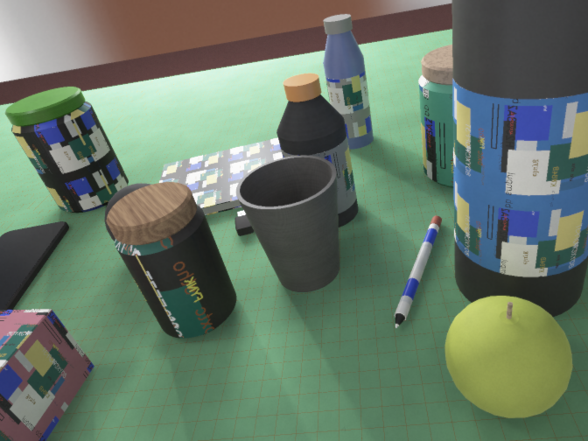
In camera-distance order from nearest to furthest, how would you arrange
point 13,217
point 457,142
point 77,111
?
point 457,142 → point 77,111 → point 13,217

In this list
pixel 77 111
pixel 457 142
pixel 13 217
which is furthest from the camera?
pixel 13 217

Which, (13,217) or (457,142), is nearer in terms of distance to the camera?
(457,142)

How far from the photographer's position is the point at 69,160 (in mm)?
512

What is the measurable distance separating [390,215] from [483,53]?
0.220m

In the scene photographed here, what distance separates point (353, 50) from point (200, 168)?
0.752ft

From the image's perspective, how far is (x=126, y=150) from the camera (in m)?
0.691

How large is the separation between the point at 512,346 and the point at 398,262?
0.507 feet

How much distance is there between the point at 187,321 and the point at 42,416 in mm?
102

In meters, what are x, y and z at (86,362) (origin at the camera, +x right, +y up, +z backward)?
(-0.148, -0.102, -0.336)

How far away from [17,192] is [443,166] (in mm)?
565

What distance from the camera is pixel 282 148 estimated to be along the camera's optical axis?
391 millimetres

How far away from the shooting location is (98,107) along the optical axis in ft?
3.004

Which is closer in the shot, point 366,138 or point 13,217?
point 366,138

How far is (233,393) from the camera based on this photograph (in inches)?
11.66

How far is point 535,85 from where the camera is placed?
0.662 ft

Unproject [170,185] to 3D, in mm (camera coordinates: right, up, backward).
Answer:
(-86, 25, -322)

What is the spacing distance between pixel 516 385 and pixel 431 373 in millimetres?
70

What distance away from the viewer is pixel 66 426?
0.306 meters

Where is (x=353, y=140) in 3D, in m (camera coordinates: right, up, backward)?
(0.072, 0.097, -0.538)

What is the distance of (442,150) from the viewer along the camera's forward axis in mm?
409

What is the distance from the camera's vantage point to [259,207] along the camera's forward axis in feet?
1.003
